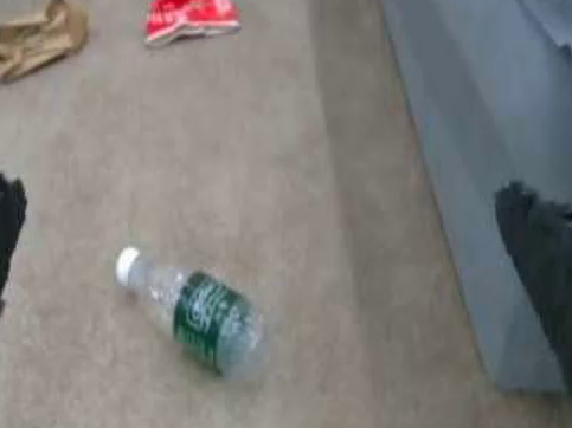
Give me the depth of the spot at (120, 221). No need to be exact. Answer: approx. 710mm
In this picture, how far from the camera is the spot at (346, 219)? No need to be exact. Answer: approx. 729mm
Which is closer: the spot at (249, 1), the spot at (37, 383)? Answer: the spot at (37, 383)
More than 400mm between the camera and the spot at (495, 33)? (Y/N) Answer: Y
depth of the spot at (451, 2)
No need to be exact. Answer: approx. 608mm
